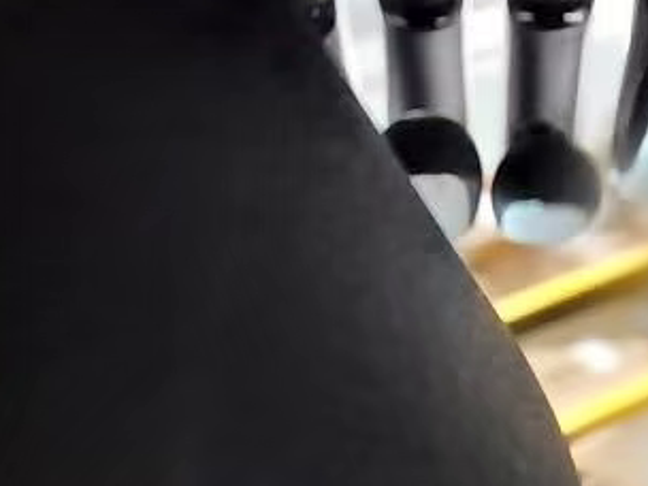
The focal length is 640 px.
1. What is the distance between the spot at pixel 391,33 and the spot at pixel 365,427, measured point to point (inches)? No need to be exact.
around 3 in
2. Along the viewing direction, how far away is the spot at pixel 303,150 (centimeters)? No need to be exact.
around 6 cm
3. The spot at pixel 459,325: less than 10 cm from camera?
yes
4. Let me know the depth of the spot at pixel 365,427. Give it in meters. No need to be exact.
around 0.05 m
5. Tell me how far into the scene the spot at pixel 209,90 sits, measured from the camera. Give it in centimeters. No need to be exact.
around 5 cm
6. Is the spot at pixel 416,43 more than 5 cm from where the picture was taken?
yes
